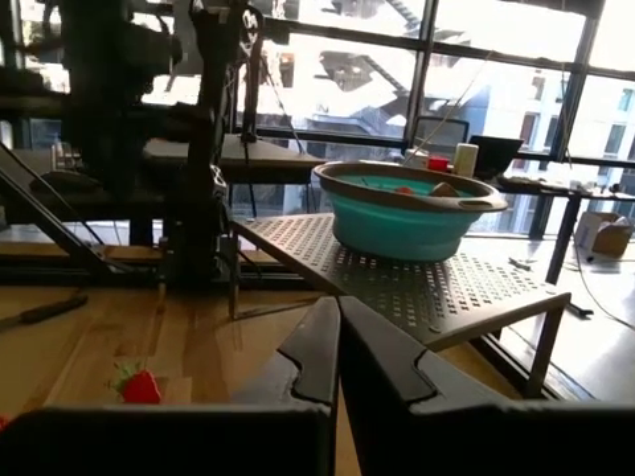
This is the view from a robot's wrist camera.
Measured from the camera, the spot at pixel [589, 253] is 3.89 m away.
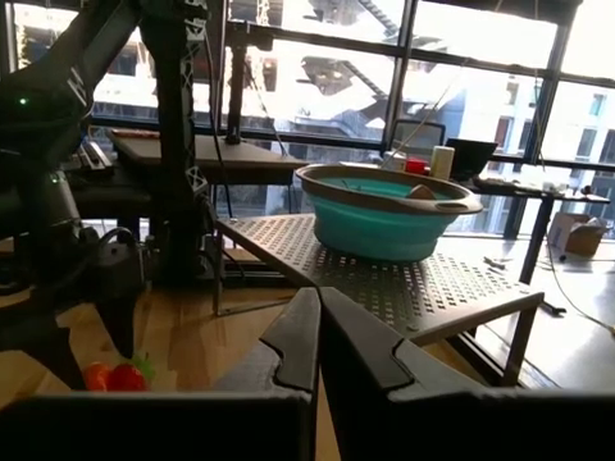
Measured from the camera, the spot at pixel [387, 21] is 3.33 m away.
